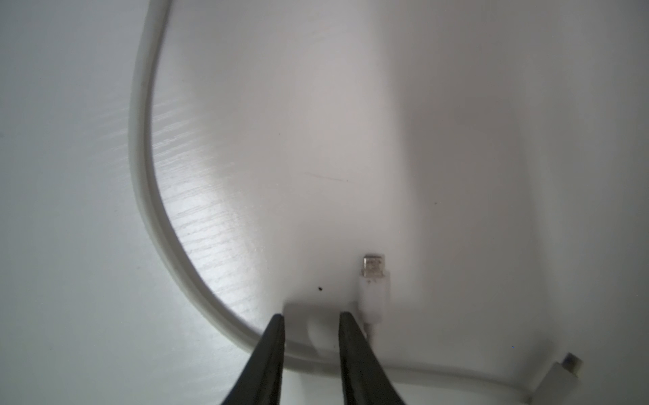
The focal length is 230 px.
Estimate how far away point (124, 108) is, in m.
0.089
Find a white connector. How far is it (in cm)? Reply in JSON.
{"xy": [373, 280], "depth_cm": 10.0}
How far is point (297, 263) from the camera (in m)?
0.098
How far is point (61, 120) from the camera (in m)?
0.088
